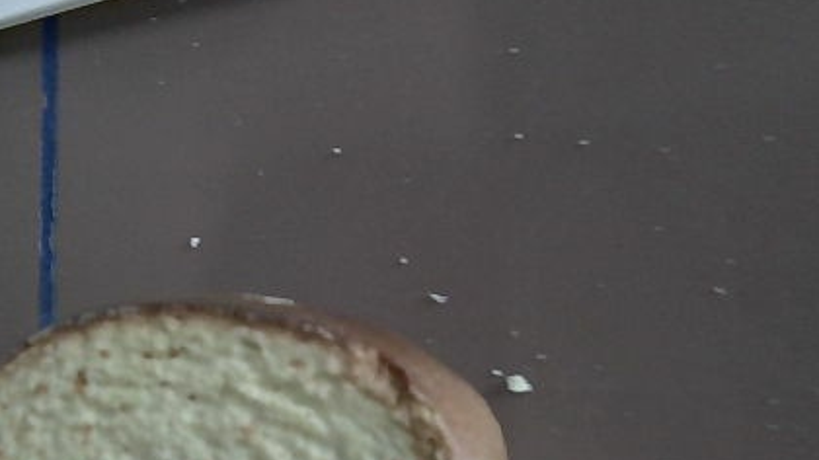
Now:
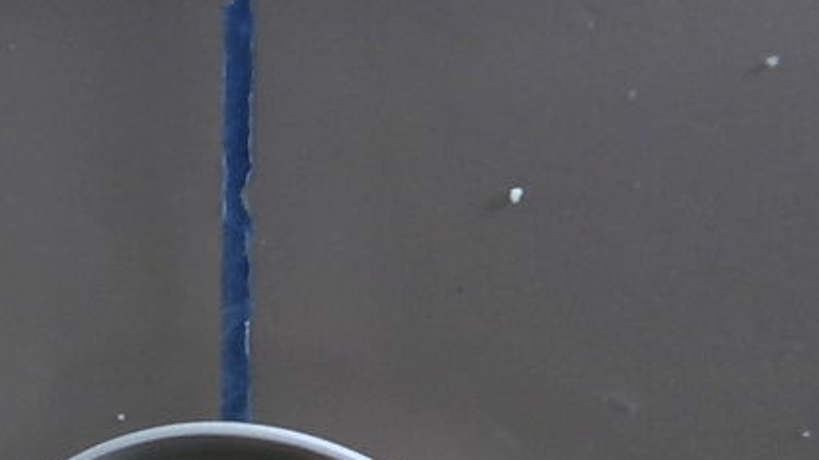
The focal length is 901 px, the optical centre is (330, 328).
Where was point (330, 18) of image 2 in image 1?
[97, 117]
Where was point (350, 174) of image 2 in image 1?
[107, 225]
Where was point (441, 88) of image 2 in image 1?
[157, 166]
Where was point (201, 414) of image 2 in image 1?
hidden
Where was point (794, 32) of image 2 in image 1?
[354, 128]
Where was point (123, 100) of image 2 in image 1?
out of view
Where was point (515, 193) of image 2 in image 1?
[195, 240]
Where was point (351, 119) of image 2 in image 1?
[108, 187]
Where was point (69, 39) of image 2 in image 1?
out of view
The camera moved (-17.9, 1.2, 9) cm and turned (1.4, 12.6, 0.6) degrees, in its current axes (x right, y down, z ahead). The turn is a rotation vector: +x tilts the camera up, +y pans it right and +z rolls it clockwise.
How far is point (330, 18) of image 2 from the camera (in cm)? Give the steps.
In image 1: (97, 117)
Lens distortion: small
With the camera's turn undone = (97, 117) rotated by (-1.4, -12.6, -0.6) degrees = (-131, 127)
Parallax in x = -131 − 330 = -461 px
Pixels from centre = -131 − 330 = -461 px
Depth = (focal length × move right − pixels from centre × move ahead) / parallax = (901 × (-17.9) − (-461) × 9) / (-461) = (-16127.9 − (-4149)) / (-461) = -11978.9 / (-461) = 26.0 cm
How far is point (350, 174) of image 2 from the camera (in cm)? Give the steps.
In image 1: (107, 225)
Lens distortion: small
With the camera's turn undone = (107, 225) rotated by (-1.4, -12.6, -0.6) degrees = (-119, 243)
Parallax in x = -119 − 350 = -469 px
Pixels from centre = -119 − 330 = -449 px
Depth = (focal length × move right − pixels from centre × move ahead) / parallax = (901 × (-17.9) − (-449) × 9) / (-469) = (-16127.9 − (-4041)) / (-469) = -12086.9 / (-469) = 25.8 cm
